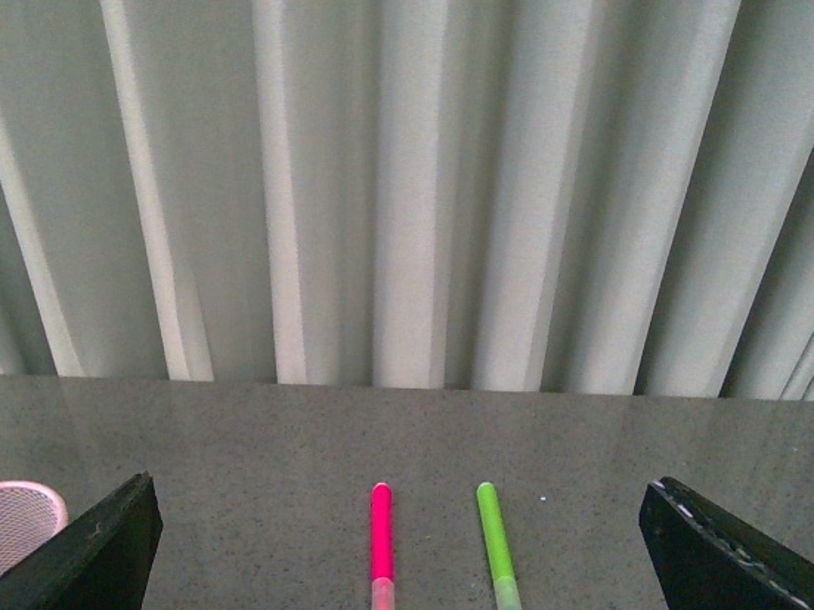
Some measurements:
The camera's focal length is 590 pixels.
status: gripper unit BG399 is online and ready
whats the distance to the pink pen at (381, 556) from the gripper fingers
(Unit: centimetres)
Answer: 34.7 cm
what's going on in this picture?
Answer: a pink stick and a green stick lie on a dark grey speckled surface in front of a pale curtain, with a pink mesh-like item at the left edge and black gripper fingers on both sides.
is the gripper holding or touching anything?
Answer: no, nothing
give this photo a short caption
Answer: two bright sticks on a grey surface
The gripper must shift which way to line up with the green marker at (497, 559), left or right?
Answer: right
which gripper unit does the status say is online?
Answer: the unit that's online is BG399.
